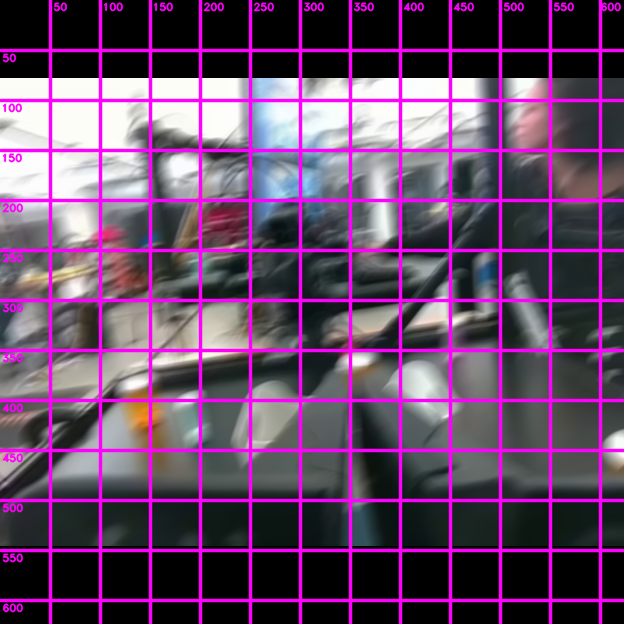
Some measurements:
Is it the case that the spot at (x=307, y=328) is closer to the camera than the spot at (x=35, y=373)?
Yes.
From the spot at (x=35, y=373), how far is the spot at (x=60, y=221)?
approx 1.76 meters
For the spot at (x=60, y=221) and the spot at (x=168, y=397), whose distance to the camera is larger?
I'd go with the spot at (x=60, y=221).
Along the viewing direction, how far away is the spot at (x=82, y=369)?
2.82 meters from the camera.
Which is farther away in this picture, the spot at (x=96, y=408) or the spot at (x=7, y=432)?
I'd go with the spot at (x=7, y=432).
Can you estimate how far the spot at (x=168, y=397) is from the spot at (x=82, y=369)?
I'd say 2.60 meters.
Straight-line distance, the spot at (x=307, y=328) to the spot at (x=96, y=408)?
Approximately 0.33 meters.
